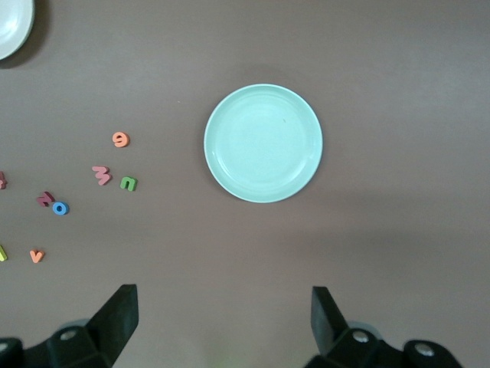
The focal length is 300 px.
Would a 8 centimetres slot accommodate the blue plate at pixel column 264, row 142 widthwise?
A: No
B: Yes
A

How much distance separates the camera from the blue plate at pixel column 264, row 142?
A: 28.6 centimetres
B: 51.8 centimetres
B

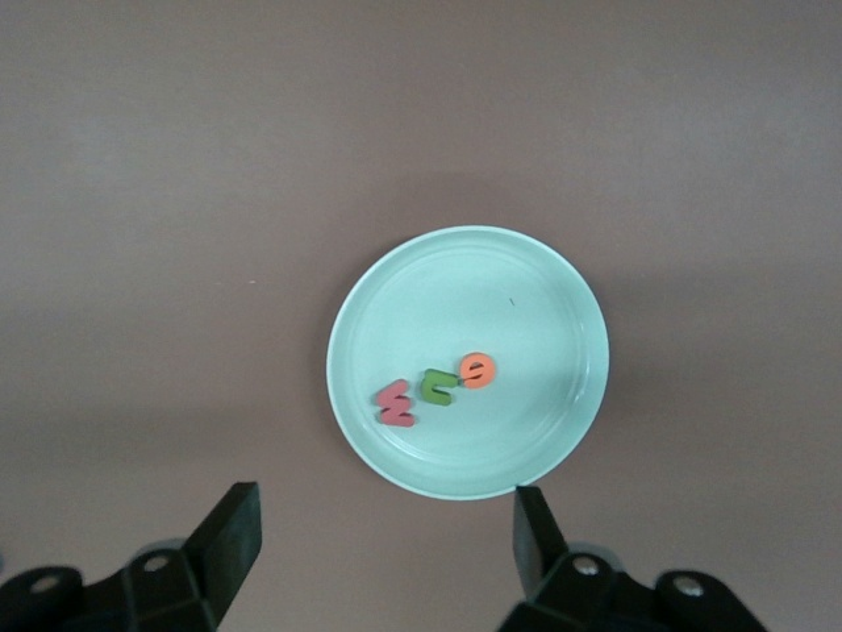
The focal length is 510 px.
Would a 13 centimetres slot accommodate the mint-green plate at pixel column 461, row 290 widthwise?
A: No
B: Yes
A

How much distance separates the camera from the mint-green plate at pixel column 461, row 290?
A: 22.8 centimetres
B: 36.4 centimetres
B

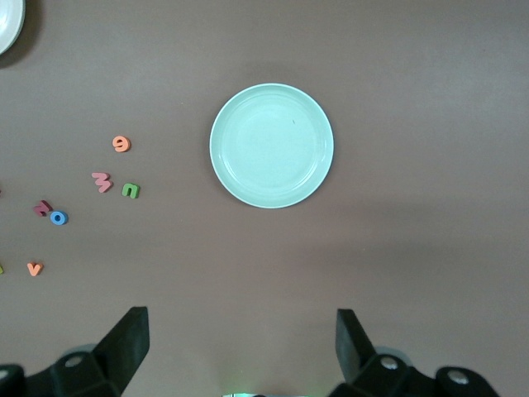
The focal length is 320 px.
How much distance separates the camera from the mint-green plate at pixel column 270, row 140?
A: 108.0 centimetres
B: 53.1 centimetres
C: 75.7 centimetres
D: 37.3 centimetres
B

